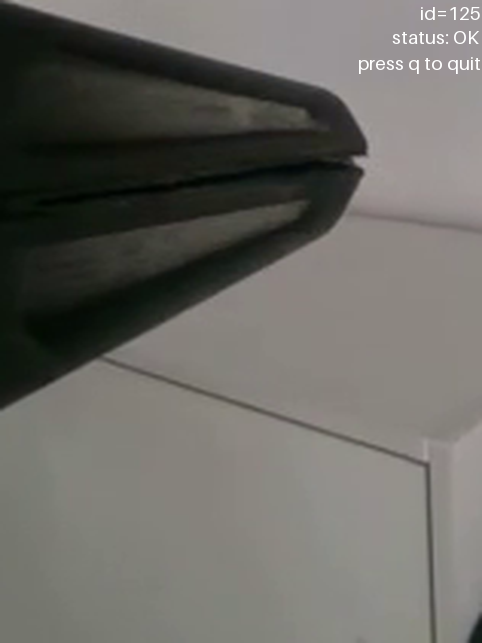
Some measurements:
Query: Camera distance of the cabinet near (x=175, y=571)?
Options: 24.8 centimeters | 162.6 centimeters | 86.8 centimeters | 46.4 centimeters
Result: 46.4 centimeters
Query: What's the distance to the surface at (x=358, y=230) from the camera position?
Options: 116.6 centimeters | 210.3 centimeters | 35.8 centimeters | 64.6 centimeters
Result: 64.6 centimeters
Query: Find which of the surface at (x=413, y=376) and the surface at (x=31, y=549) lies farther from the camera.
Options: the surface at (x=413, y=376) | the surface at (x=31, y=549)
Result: the surface at (x=31, y=549)
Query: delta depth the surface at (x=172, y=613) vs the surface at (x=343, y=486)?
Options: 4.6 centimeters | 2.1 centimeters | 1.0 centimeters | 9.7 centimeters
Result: 9.7 centimeters
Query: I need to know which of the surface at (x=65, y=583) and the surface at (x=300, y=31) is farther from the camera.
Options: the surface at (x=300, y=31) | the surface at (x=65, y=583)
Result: the surface at (x=300, y=31)
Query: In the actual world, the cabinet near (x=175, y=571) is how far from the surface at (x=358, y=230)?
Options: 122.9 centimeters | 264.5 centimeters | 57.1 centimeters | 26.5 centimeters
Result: 26.5 centimeters
